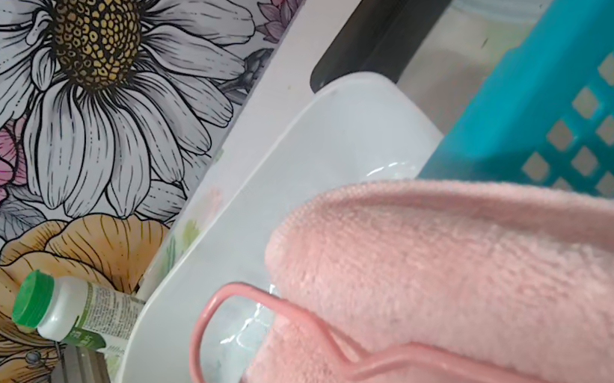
the point at <223, 254> depth: 323 mm
the point at <45, 316> z-depth: 389 mm
deeper of the point at <112, 376> and the point at <561, 29>: The point at <112, 376>
